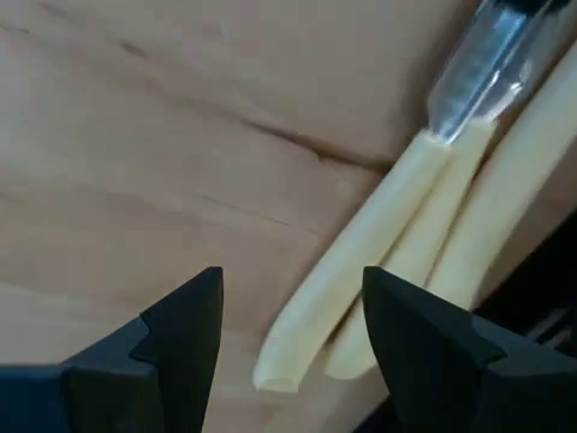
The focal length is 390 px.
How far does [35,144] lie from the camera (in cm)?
9.9

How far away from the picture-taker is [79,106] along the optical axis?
0.10 metres

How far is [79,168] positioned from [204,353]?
0.06 meters

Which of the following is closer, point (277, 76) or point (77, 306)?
point (277, 76)

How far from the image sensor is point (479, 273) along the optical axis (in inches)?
6.08

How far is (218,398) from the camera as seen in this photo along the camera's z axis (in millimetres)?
184

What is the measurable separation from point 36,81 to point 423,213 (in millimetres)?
117

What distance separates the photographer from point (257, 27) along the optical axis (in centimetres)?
9.4

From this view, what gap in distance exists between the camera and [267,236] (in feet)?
0.43

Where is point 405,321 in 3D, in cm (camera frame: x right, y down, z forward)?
(2.4, 2.2, 8.4)

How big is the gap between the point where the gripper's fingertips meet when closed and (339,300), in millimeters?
44

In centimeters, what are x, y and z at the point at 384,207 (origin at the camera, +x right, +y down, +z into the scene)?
(3.0, -0.3, 12.6)

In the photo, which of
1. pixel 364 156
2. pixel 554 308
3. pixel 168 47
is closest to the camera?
pixel 168 47

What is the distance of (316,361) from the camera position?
0.18m

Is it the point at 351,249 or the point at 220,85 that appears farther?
the point at 351,249

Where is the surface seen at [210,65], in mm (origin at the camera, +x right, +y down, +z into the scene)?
(-20, -38, 97)

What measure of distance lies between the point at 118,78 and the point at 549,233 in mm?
163

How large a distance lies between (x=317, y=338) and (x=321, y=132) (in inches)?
3.34

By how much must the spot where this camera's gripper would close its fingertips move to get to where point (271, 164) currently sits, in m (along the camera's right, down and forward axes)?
(-0.007, -0.034, 0.007)

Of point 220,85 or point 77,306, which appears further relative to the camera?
point 77,306

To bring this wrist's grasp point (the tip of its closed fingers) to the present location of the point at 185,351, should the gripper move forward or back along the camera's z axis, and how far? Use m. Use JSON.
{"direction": "back", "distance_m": 0.043}

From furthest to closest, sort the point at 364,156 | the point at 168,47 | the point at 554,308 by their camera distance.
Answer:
the point at 554,308 → the point at 364,156 → the point at 168,47

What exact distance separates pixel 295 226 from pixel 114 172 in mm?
59

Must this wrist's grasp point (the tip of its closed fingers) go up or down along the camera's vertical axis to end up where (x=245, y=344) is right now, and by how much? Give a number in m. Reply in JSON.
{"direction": "down", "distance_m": 0.035}

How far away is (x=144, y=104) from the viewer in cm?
9.9

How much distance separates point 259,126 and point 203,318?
0.183 ft

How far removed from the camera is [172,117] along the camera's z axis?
102mm
